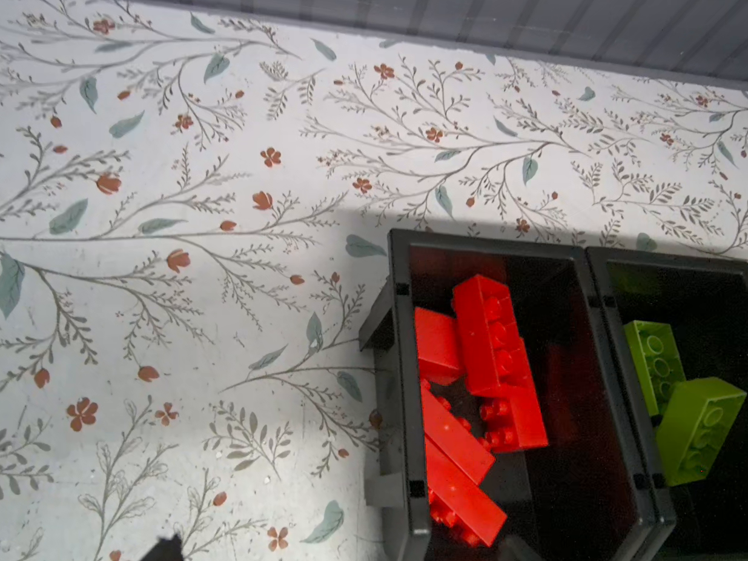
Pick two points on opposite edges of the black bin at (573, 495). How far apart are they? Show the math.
True span ≈ 12.6 cm
Edges: (381, 426), (623, 403)
Apparent span = √((623 - 381)² + (426 - 403)²) = 243 px
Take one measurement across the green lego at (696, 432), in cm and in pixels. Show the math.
True span ≈ 4.1 cm
Edges: (664, 416), (721, 445)
Apparent span = √((721 - 664)² + (445 - 416)²) = 64 px
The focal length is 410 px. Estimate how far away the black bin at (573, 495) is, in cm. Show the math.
Distance = focal length × true span / apparent span = 410 × 12.6 / 243 = 21.3 cm
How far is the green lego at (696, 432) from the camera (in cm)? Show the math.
Distance = focal length × true span / apparent span = 410 × 4.1 / 64 = 26.3 cm
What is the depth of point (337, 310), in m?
0.283
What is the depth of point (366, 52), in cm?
37.8
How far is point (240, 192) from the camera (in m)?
0.301
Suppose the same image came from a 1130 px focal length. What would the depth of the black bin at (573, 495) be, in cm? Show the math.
Distance = focal length × true span / apparent span = 1130 × 12.6 / 243 = 58.6 cm
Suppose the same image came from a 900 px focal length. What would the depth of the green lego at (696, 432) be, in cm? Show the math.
Distance = focal length × true span / apparent span = 900 × 4.1 / 64 = 57.7 cm
